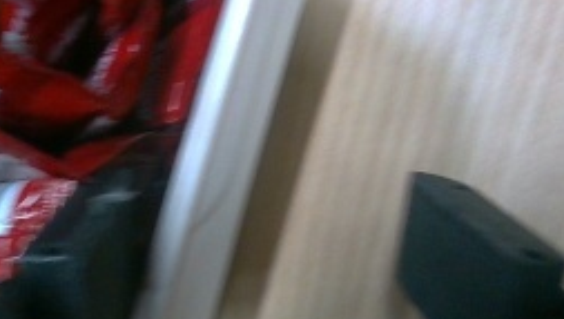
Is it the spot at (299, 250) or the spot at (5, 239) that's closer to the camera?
The spot at (5, 239).
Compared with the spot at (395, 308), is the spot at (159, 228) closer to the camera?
Yep.
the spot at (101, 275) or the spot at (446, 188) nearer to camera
The spot at (101, 275).
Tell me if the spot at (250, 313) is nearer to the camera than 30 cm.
Yep.
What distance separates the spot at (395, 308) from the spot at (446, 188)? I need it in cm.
4.9 cm.
